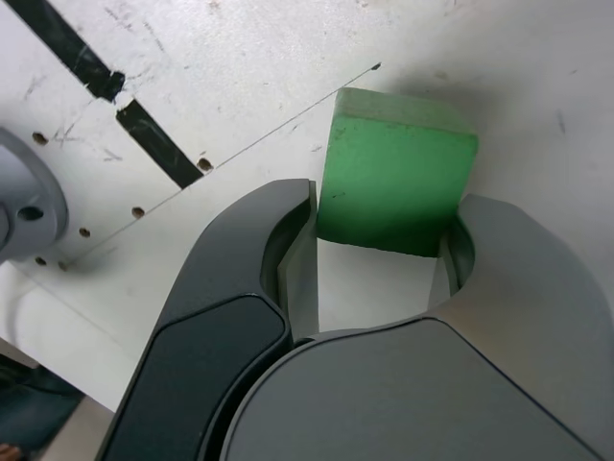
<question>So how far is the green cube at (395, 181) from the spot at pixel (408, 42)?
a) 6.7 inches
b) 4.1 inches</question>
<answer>b) 4.1 inches</answer>
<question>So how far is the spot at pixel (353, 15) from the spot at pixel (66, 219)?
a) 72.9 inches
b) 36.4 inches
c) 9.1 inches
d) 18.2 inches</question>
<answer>c) 9.1 inches</answer>
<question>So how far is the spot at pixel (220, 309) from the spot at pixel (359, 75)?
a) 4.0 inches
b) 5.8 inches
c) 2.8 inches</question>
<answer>b) 5.8 inches</answer>
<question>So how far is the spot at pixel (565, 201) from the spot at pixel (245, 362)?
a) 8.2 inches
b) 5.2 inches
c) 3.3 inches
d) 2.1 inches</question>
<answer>a) 8.2 inches</answer>
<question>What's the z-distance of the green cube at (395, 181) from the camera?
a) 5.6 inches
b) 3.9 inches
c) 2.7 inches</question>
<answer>b) 3.9 inches</answer>
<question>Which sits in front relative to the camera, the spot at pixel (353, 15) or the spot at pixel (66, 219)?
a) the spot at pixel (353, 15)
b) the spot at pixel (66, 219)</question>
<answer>a) the spot at pixel (353, 15)</answer>
